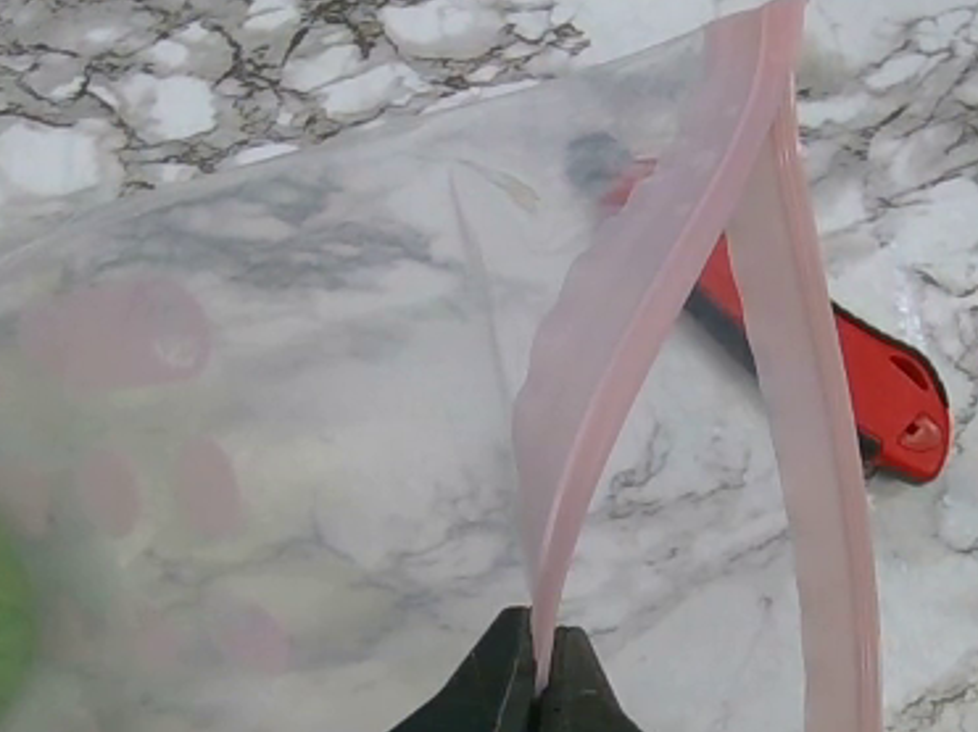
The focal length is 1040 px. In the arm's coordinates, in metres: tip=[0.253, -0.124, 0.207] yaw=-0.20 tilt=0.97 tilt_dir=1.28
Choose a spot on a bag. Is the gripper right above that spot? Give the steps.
Bag: at (286, 414)
Spot straight below the gripper: (493, 628)
Offset right in the picture ≈ -0.067 m
Offset up in the picture ≈ 0.069 m
Picture right, in the arm's axes = (cos(yaw), sin(yaw)) = (cos(-0.20), sin(-0.20)) = (0.980, -0.199)
Picture up, in the arm's axes = (-sin(yaw), cos(yaw)) = (0.199, 0.980)
Move = offset right × picture right + offset up × picture up = -0.067 × (0.980, -0.199) + 0.069 × (0.199, 0.980) = (-0.052, 0.081) m
New position = tip + move = (0.253, -0.124) + (-0.052, 0.081) = (0.201, -0.043) m
Length of the move = √((-0.052)² + 0.081²) = 0.096 m
Lined up (within 0.02 m)? 0.096 ≥ 0.02, so no
